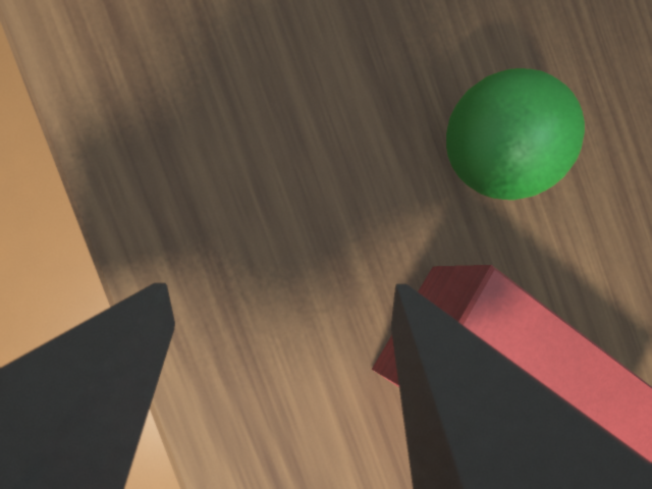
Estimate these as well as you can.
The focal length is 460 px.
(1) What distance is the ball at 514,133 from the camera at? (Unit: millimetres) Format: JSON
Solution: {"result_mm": 134}
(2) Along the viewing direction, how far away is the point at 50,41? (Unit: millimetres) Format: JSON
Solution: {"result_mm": 139}
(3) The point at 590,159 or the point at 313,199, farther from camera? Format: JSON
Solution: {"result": "point at 590,159"}
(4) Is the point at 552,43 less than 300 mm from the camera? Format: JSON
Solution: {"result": true}
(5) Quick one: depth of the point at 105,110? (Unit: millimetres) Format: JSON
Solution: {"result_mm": 142}
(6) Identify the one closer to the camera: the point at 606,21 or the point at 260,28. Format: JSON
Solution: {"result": "point at 260,28"}
